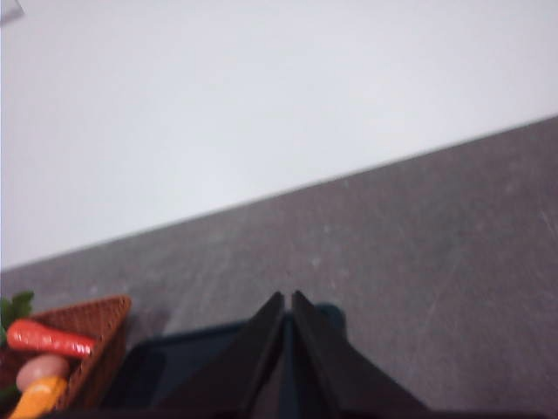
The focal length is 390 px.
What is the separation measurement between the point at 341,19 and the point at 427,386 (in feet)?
1.860

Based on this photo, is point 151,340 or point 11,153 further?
point 11,153

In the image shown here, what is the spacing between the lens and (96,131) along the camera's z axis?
31.09 inches

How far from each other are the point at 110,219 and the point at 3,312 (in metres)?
0.380

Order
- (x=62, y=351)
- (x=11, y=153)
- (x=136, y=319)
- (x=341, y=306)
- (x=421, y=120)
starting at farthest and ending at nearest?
(x=11, y=153)
(x=421, y=120)
(x=136, y=319)
(x=62, y=351)
(x=341, y=306)

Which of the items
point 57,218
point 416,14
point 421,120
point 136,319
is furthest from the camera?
point 57,218

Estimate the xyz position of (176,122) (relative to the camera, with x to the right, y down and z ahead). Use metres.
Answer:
(-0.213, -0.167, 0.766)

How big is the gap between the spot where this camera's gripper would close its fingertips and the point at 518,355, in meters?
0.292

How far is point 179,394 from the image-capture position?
0.229ft

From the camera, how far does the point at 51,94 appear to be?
0.763m

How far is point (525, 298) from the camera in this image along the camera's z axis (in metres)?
0.373

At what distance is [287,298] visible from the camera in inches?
19.32

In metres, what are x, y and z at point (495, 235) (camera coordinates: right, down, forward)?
(0.248, 0.032, 0.468)

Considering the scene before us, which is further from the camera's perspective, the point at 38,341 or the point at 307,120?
the point at 307,120

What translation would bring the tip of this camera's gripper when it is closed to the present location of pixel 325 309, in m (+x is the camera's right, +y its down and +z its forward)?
(0.043, 0.084, 0.317)

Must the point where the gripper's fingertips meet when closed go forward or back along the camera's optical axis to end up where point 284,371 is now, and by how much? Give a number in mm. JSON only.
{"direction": "forward", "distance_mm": 264}

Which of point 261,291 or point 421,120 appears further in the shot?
point 421,120

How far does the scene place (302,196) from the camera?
0.755 metres

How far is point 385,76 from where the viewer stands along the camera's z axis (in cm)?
68.9

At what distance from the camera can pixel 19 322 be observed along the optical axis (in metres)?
0.509

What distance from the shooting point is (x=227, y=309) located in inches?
20.17

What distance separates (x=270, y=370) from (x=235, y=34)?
688 millimetres

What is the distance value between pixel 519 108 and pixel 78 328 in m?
0.779

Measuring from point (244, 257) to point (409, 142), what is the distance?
0.376 meters

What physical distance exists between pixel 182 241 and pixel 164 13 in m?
0.406

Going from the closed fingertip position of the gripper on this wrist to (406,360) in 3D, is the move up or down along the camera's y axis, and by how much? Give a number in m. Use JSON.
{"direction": "down", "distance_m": 0.108}

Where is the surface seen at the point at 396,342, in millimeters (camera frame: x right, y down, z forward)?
(106, 129, 379)
